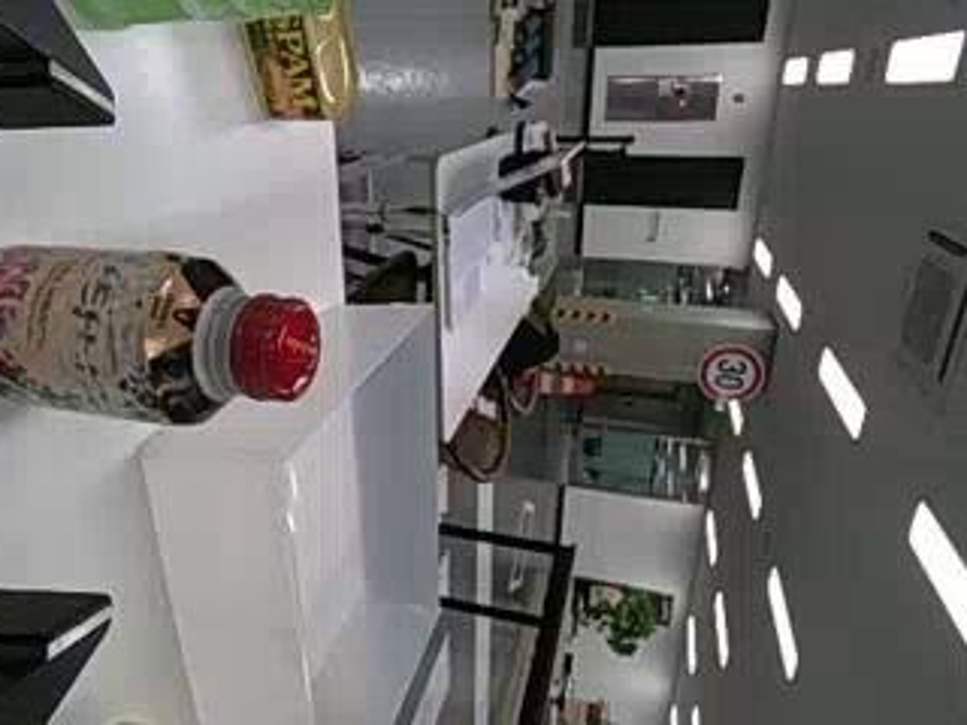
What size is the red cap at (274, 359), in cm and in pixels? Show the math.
Actual size ≈ 3.6 cm
Edges: (274, 297), (274, 400)
Apparent size = 400 − 297 = 103 px
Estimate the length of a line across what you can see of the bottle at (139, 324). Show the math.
Actual size ≈ 5.8 cm
Edges: (129, 417), (147, 255)
Apparent size = √((147 − 129)² + (417 − 255)²) = 163 px
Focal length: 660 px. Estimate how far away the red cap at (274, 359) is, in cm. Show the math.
Depth = focal length × actual size ÷ apparent size = 660 × 3.6 ÷ 103 = 23.1 cm
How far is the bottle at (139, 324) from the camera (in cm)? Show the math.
Depth = focal length × actual size ÷ apparent size = 660 × 5.8 ÷ 163 = 23.5 cm
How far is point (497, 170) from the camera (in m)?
1.64
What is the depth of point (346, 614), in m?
0.66
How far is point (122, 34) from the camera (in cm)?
32.1
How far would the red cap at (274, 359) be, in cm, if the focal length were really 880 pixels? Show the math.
Depth = focal length × actual size ÷ apparent size = 880 × 3.6 ÷ 103 = 30.8 cm
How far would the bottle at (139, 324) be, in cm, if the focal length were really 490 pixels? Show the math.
Depth = focal length × actual size ÷ apparent size = 490 × 5.8 ÷ 163 = 17.4 cm
